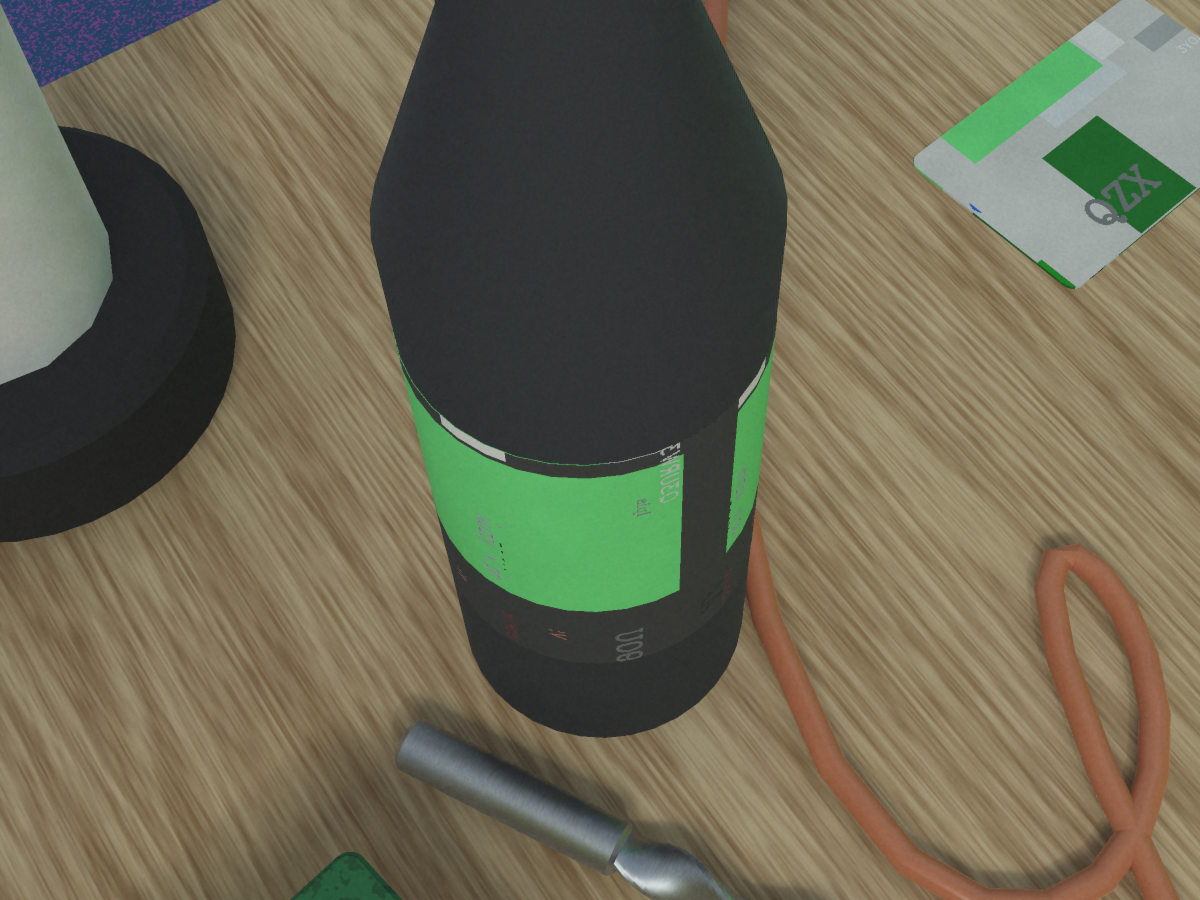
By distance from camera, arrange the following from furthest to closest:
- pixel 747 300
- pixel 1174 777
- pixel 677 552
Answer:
pixel 1174 777 → pixel 677 552 → pixel 747 300

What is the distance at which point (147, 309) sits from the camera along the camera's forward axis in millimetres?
356

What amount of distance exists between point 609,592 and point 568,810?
2.48 inches

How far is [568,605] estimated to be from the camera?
0.28 metres

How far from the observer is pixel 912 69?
430mm

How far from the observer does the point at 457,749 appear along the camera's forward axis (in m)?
0.33

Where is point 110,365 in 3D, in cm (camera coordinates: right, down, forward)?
(-10.4, -1.8, 34.9)

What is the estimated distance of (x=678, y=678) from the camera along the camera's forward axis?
32.4 cm

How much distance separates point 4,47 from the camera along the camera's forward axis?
0.30m

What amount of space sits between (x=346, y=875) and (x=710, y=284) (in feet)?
0.43

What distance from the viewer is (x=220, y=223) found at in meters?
0.41

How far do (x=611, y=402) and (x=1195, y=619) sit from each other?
181mm

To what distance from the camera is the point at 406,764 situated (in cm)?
33.1

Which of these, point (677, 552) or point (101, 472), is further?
point (101, 472)

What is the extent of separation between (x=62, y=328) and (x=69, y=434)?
2.3 centimetres

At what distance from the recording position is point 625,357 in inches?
8.67

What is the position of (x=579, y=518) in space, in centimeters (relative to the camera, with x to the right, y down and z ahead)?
(-0.3, 1.1, 25.6)

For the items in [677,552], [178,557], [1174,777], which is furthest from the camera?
[178,557]

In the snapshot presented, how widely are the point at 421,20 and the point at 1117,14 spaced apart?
18.5 cm

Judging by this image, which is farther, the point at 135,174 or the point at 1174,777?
the point at 135,174

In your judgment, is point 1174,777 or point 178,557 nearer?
point 1174,777

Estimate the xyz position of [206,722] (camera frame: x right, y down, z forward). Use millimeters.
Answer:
(-82, 57, 346)

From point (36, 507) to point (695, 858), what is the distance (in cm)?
15.8
